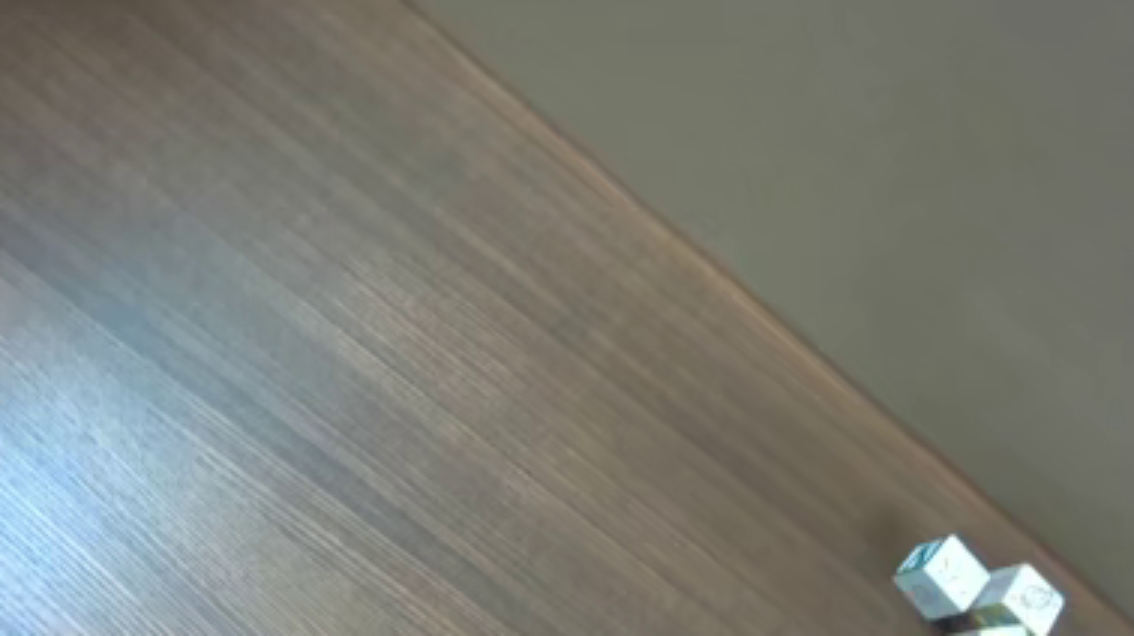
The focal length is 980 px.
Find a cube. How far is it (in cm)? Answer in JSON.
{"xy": [940, 574], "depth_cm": 50.5}
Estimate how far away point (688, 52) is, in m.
0.494
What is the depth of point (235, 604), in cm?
42.6
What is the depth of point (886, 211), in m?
0.484
